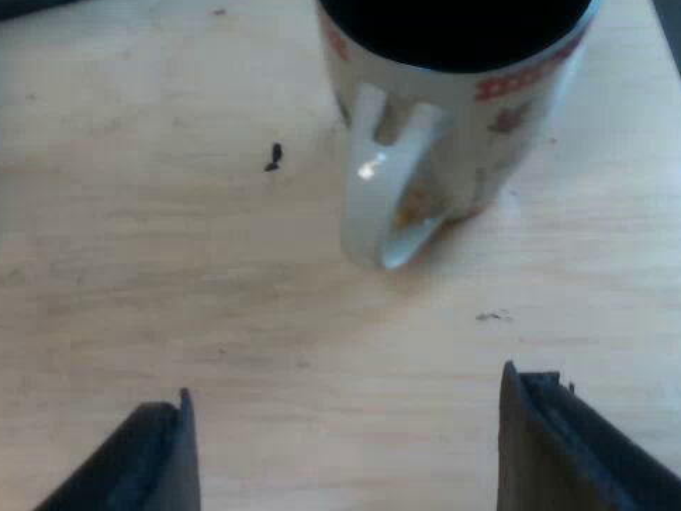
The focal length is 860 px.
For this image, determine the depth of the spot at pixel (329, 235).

0.317 metres

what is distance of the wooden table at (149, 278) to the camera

0.313 metres

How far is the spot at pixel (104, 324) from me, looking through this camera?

0.305 metres

